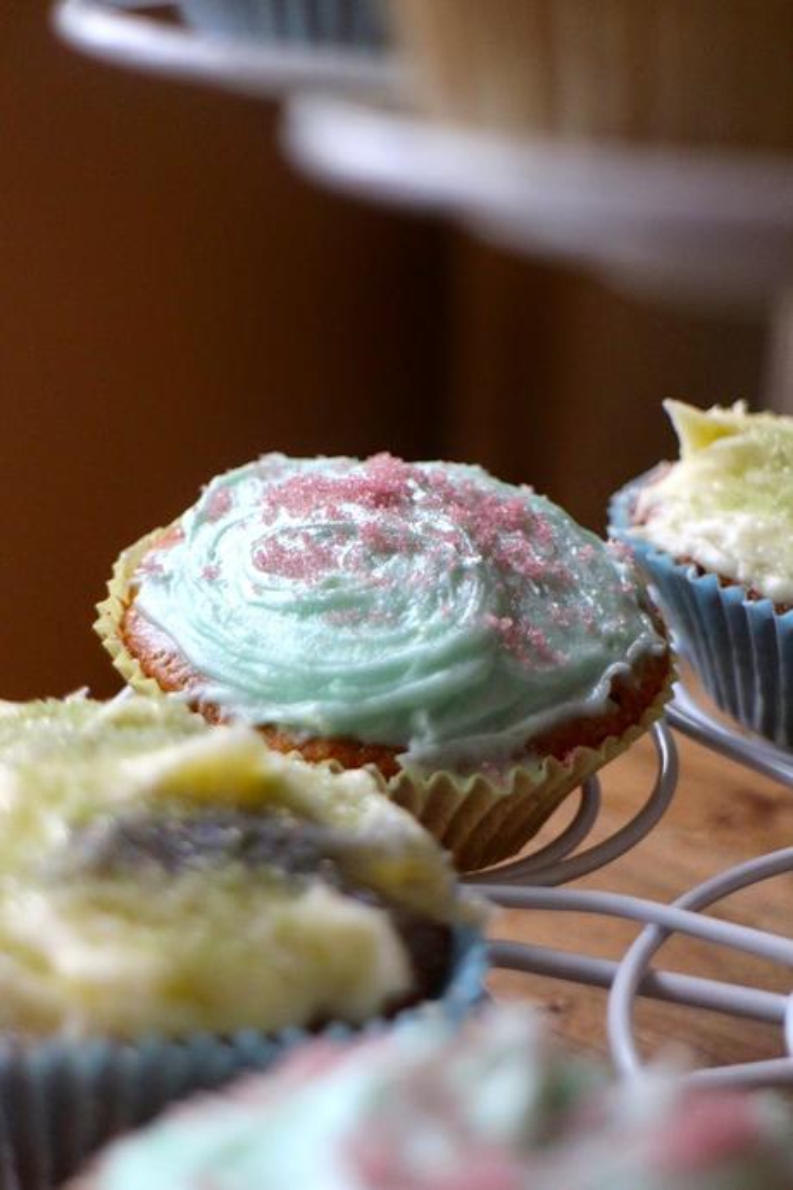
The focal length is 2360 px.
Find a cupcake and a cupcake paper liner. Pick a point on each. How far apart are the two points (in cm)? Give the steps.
Cupcake: pixel (397, 635), depth ≈ 28.4 cm
Cupcake paper liner: pixel (437, 794), depth ≈ 27.9 cm
Difference across the image ≈ 1.9 cm
Depth difference = 28.4 - 27.9 = 0.5 cm
Distance = √(difference across the image² + depth difference²) = √(1.9² + 0.5²) = 2.0 cm
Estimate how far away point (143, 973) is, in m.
0.220
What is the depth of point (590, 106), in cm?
17.2
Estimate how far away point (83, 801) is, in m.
0.237
